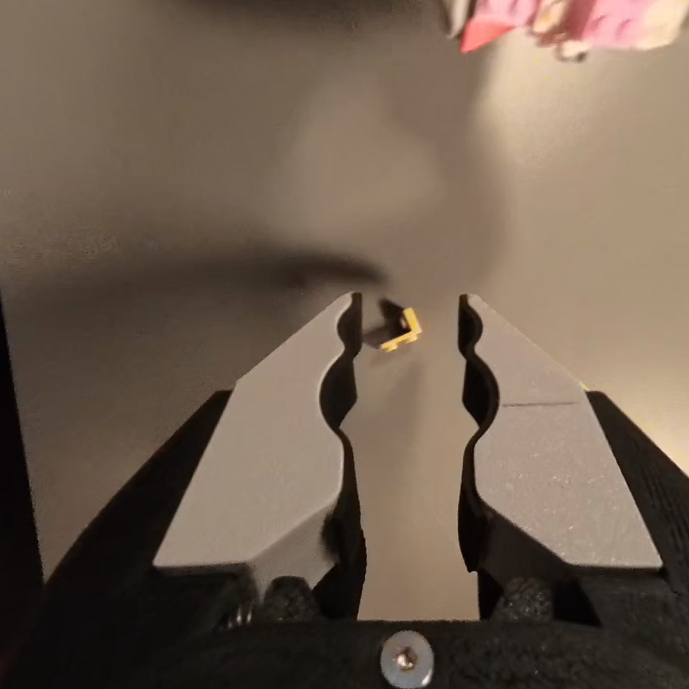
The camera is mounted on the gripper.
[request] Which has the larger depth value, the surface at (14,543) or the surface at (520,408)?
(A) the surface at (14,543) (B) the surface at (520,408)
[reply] (A) the surface at (14,543)
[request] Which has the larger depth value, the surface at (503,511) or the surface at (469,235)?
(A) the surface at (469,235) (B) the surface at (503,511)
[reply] (A) the surface at (469,235)
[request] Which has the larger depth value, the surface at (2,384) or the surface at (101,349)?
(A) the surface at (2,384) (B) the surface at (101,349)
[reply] (A) the surface at (2,384)
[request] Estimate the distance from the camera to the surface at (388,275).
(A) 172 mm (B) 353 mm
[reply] (A) 172 mm
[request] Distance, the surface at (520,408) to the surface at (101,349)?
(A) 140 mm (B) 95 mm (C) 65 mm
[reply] (A) 140 mm
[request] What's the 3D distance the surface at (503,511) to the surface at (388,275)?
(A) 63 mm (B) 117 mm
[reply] (B) 117 mm
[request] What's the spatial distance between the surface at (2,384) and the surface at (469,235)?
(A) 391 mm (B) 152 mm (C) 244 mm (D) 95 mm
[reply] (C) 244 mm
